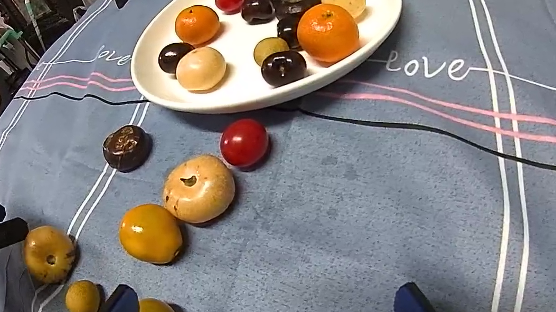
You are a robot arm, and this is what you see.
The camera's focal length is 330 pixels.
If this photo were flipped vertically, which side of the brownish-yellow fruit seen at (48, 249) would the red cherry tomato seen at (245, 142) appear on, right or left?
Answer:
right
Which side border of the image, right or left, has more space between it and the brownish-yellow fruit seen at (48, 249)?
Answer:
right
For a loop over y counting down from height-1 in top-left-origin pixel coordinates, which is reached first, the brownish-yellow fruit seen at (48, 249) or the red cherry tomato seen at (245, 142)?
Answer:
the brownish-yellow fruit
